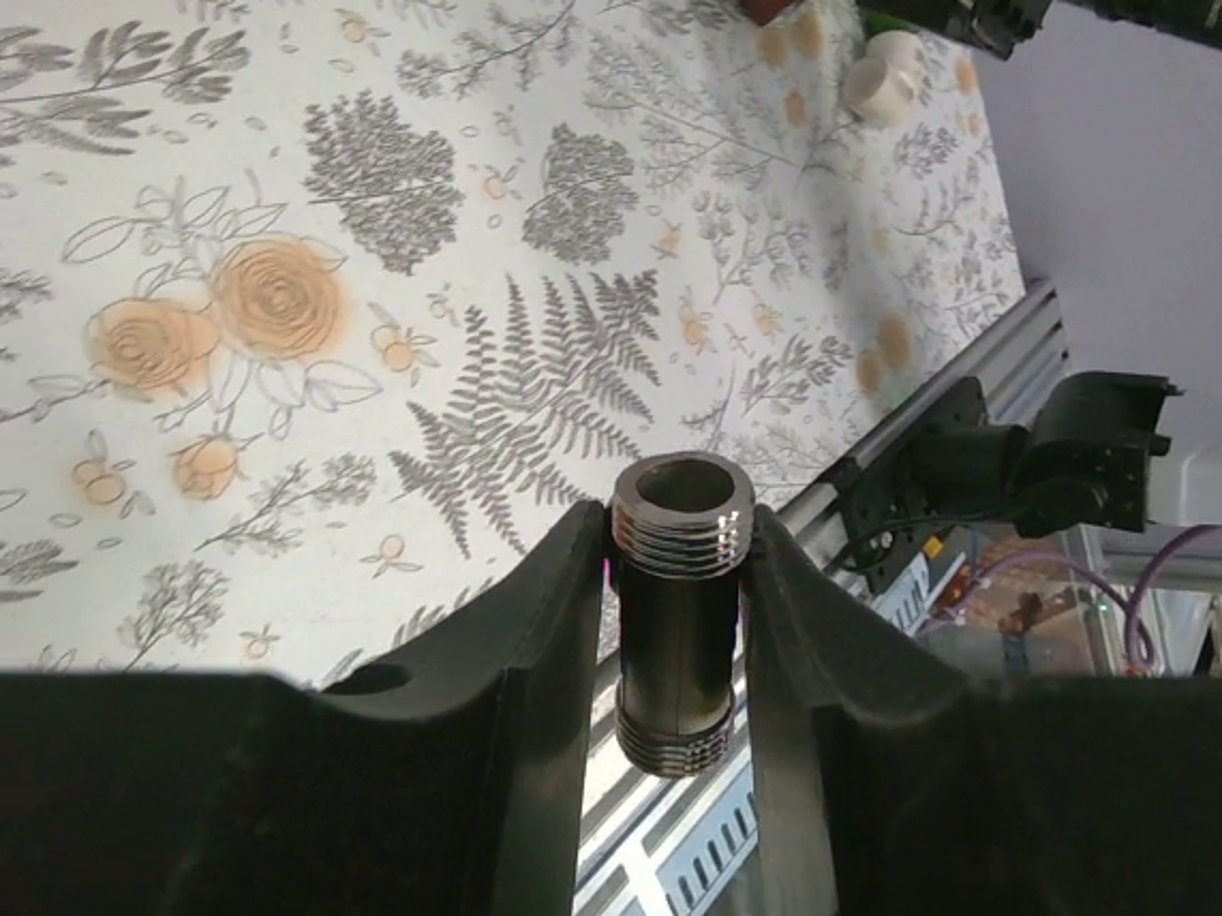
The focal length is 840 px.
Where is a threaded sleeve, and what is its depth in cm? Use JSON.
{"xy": [679, 640], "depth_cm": 12.3}
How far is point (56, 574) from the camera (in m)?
0.218
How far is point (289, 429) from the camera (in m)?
0.264
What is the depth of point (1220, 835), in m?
0.031
